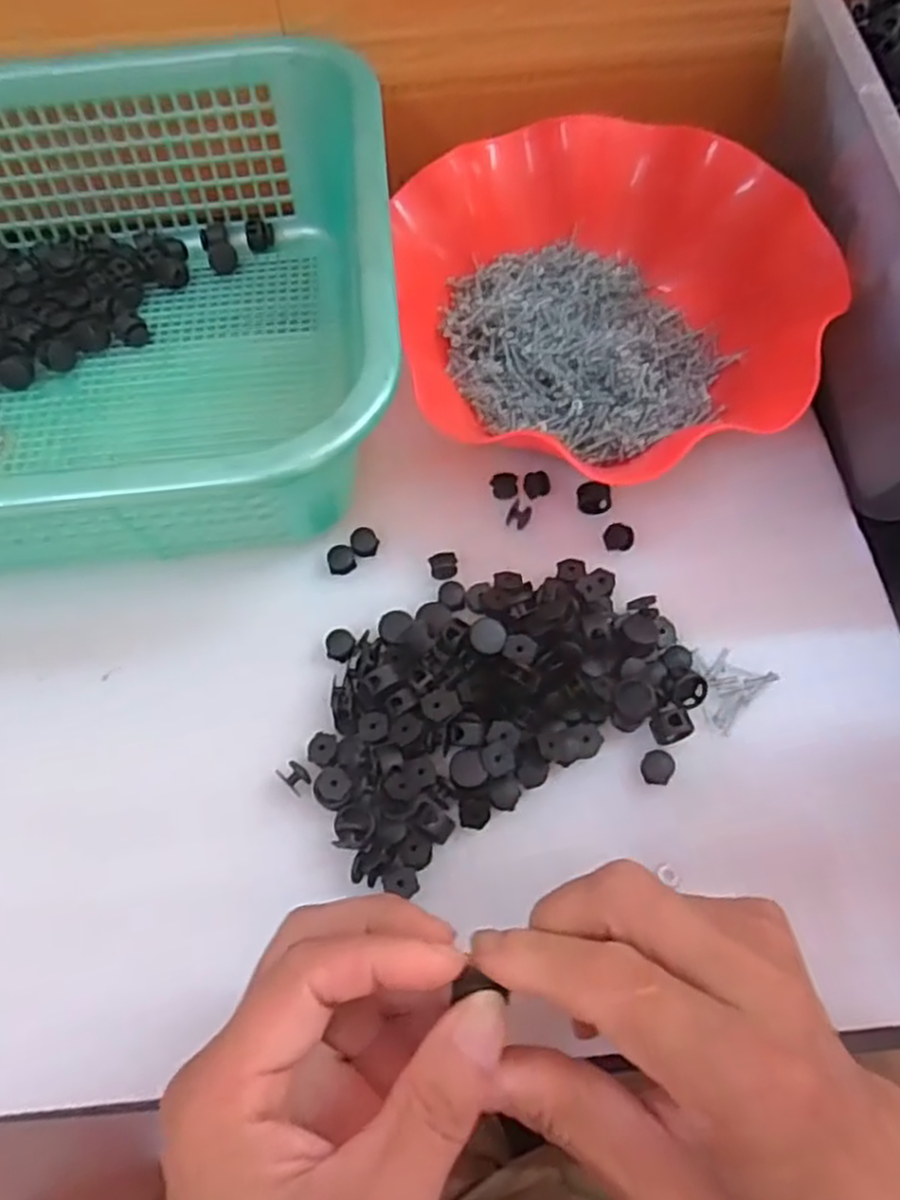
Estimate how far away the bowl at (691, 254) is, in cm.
39.6
